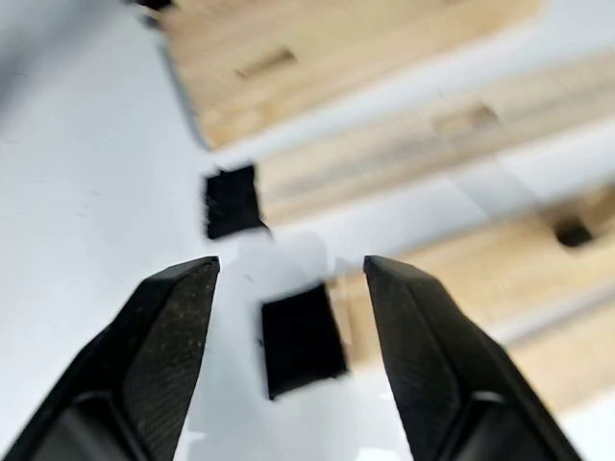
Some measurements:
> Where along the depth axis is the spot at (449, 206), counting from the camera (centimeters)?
14.2
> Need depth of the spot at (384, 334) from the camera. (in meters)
0.086
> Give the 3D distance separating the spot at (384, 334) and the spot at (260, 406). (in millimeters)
61
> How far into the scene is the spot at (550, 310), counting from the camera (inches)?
4.5
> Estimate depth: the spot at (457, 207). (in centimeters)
14.1
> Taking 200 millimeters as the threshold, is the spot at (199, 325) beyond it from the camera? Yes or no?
no
